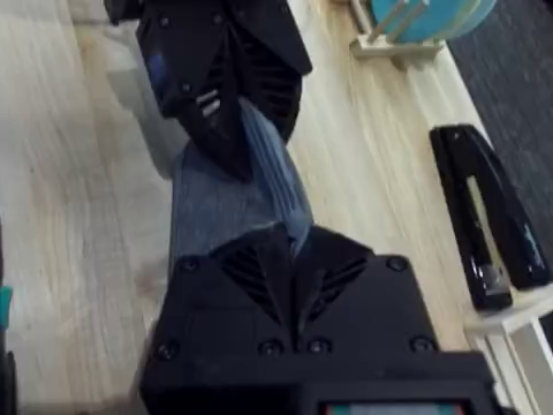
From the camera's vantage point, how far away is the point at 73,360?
0.25 meters

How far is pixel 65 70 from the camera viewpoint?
0.30 meters

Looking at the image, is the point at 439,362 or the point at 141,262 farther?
the point at 141,262

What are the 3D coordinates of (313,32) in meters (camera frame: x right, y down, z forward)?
(0.037, -0.174, 0.415)

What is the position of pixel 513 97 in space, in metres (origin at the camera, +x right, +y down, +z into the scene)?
(1.226, -0.571, 2.135)

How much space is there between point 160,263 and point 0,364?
0.10m

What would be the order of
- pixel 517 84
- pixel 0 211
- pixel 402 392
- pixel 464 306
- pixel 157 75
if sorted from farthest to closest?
1. pixel 517 84
2. pixel 464 306
3. pixel 0 211
4. pixel 157 75
5. pixel 402 392

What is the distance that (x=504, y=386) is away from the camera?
0.34 meters

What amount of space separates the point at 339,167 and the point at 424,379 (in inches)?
11.22

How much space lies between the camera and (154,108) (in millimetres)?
319

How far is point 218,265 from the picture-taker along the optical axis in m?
0.15

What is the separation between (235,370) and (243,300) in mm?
28

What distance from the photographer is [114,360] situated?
0.26 metres

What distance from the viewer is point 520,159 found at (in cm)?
197.7

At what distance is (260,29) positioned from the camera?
23.9cm

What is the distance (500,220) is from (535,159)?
199.7 centimetres

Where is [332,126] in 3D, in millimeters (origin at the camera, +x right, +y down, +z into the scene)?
(51, -75, 385)

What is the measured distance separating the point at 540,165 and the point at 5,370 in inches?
91.78

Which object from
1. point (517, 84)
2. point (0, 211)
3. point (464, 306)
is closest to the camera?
point (0, 211)

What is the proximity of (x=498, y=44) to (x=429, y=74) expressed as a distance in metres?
2.19

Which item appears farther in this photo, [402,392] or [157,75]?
[157,75]

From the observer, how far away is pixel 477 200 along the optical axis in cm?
39.7
